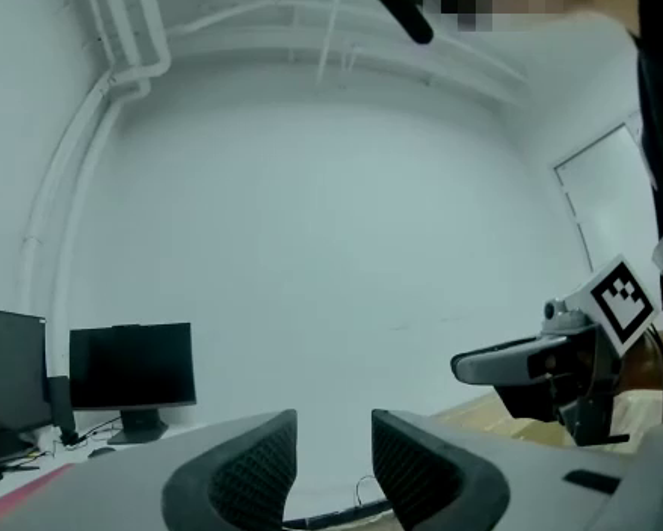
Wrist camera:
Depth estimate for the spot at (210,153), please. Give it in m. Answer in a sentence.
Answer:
It's about 1.28m away.
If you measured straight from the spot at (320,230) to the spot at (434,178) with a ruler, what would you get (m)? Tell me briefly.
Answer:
Close to 1.04m.
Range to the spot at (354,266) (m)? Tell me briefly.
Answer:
About 1.25m.
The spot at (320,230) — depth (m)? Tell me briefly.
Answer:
Looks like 1.27m.
